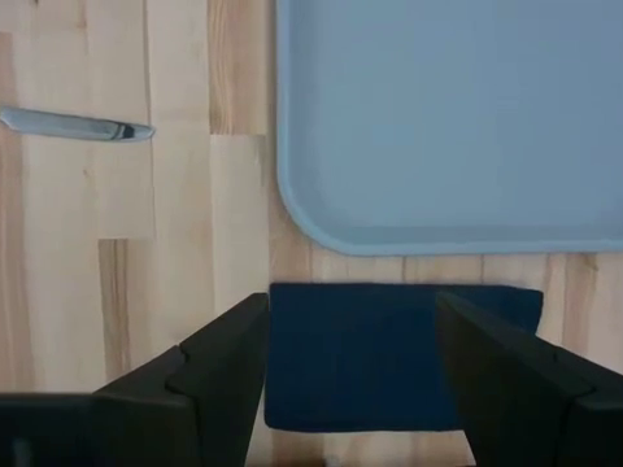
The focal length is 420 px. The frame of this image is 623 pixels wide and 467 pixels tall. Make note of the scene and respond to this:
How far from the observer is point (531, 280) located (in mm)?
366

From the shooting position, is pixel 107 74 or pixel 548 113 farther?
pixel 548 113

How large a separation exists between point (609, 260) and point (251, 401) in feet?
1.310

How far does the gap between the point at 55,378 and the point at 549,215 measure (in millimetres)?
428

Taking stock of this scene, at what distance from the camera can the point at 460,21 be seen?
0.340m

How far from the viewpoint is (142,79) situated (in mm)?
317

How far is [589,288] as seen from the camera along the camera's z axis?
14.71 inches

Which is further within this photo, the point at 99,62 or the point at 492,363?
the point at 99,62

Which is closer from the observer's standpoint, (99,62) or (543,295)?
(99,62)

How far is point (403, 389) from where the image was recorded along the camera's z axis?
0.351m

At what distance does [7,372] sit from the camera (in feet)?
1.057

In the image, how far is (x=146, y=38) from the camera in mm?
315

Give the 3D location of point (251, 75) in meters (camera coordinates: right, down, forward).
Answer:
(-0.047, -0.122, 0.326)

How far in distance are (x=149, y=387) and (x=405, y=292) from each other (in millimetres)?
305

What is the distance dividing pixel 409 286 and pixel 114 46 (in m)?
0.294

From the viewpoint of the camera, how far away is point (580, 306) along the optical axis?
0.374 metres

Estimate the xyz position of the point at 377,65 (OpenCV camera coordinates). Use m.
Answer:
(0.052, -0.134, 0.335)

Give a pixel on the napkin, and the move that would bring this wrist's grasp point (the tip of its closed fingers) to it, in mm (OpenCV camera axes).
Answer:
(348, 350), offset (20, 77, 235)
